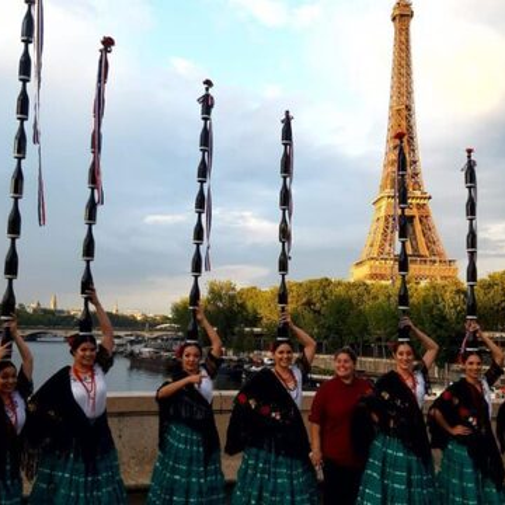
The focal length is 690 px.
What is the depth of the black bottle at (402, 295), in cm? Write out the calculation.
Endpoints: (403, 279), (403, 311)
Physical span ≈ 33.4 cm
Apparent span = 311 − 279 = 32 px
Depth = focal length × physical span / apparent span = 690 × 33.4 / 32 = 720.2 cm
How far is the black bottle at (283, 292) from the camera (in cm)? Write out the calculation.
Endpoints: (282, 275), (282, 306)
Physical span ≈ 33.2 cm
Apparent span = 306 − 275 = 31 px
Depth = focal length × physical span / apparent span = 690 × 33.2 / 31 = 739.0 cm
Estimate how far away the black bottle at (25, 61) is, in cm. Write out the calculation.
Endpoints: (25, 44), (25, 82)
Physical span ≈ 35.7 cm
Apparent span = 82 − 44 = 38 px
Depth = focal length × physical span / apparent span = 690 × 35.7 / 38 = 648.2 cm
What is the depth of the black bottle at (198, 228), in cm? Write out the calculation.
Endpoints: (198, 217), (197, 243)
Physical span ≈ 27.0 cm
Apparent span = √((198 − 197)² + (243 − 217)²) = 26 px
Depth = focal length × physical span / apparent span = 690 × 27.0 / 26 = 716.5 cm
